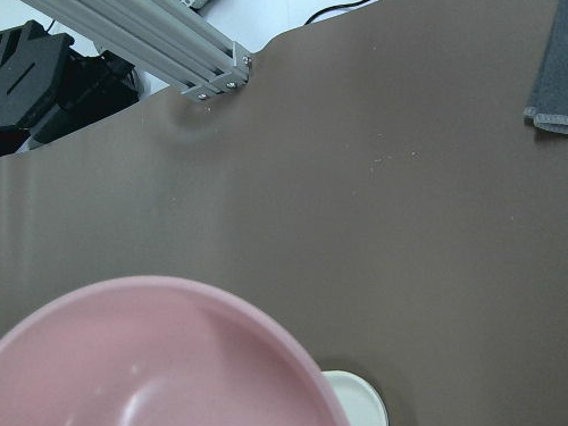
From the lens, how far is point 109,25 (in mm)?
391

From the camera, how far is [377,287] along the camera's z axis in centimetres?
37.2

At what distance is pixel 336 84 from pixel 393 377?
23.1cm

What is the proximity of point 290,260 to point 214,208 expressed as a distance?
0.320ft

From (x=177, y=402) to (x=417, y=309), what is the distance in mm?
200

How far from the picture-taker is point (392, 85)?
0.398m

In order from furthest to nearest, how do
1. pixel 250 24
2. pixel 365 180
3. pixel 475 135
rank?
pixel 250 24 > pixel 365 180 > pixel 475 135

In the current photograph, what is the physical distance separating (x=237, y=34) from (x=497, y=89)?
1.255ft

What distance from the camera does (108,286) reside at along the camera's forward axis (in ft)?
0.616

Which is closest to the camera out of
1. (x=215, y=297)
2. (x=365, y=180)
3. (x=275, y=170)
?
(x=215, y=297)

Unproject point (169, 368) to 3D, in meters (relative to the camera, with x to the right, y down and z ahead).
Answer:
(-0.043, 0.059, 0.203)

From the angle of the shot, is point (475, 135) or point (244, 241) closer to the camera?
point (475, 135)

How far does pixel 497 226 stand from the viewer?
334 millimetres

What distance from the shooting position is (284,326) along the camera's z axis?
409 mm

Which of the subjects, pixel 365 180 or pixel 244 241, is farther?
pixel 244 241

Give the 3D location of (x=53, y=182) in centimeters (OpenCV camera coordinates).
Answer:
(-26.4, -3.5, 62.1)

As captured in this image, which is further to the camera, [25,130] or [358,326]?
[25,130]

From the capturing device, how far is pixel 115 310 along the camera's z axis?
0.193m

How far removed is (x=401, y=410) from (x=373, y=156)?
18.2cm

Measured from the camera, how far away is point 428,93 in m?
0.380

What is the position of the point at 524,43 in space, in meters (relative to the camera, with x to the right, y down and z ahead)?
(0.163, -0.115, 0.347)

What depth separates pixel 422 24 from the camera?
394 mm

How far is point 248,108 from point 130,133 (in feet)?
0.509
